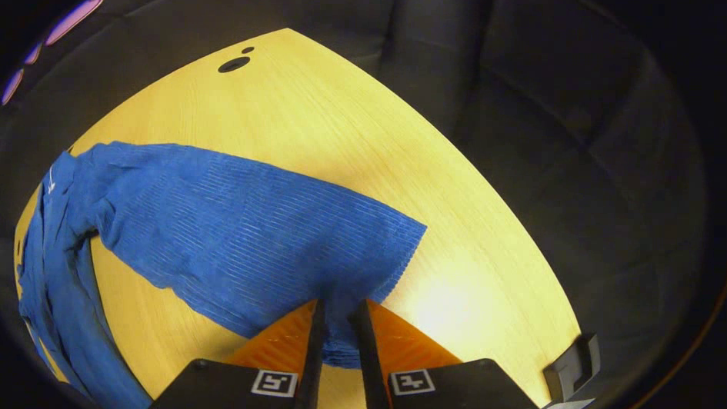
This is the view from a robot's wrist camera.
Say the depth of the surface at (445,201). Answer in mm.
178 mm
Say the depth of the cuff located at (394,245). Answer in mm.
158 mm
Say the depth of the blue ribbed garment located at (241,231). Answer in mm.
161 mm
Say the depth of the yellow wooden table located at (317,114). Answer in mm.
225 mm
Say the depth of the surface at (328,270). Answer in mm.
150 mm
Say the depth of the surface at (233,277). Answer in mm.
142 mm
